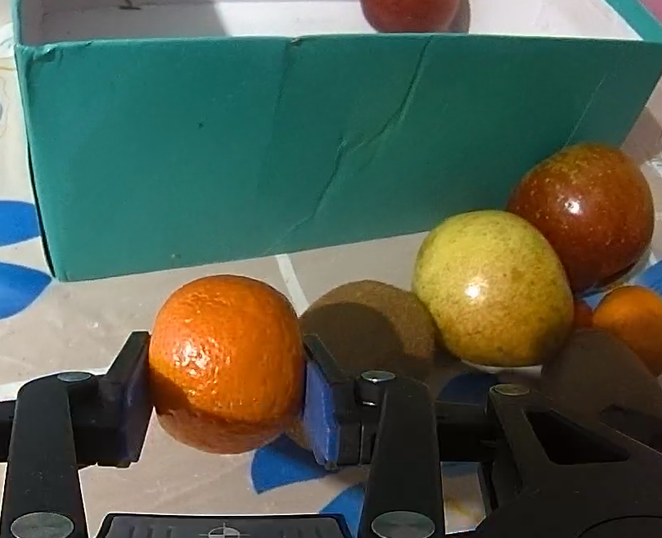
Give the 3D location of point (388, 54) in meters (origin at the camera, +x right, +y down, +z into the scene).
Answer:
(0.020, -0.067, 0.186)

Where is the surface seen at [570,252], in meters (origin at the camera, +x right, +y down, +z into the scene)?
(0.102, -0.005, 0.244)

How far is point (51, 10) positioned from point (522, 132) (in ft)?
0.926

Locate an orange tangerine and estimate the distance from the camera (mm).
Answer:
(227, 358), 120 mm

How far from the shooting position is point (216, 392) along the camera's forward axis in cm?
11.9

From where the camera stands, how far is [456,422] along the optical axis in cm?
9.8

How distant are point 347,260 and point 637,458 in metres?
0.194

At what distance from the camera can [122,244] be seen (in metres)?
0.217

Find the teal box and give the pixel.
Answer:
(303, 146)

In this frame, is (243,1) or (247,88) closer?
(247,88)

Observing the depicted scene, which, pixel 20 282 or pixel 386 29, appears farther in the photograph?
pixel 386 29

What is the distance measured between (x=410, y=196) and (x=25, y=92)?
0.521 ft

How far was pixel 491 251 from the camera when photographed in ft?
0.713

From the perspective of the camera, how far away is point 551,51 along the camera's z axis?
21.4 centimetres

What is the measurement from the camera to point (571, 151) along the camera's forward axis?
24.8 centimetres

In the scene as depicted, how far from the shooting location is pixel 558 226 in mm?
243

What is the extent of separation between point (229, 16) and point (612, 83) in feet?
0.772

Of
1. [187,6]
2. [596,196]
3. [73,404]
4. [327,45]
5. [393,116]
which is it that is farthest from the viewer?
[187,6]

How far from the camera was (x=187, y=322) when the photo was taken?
0.404ft
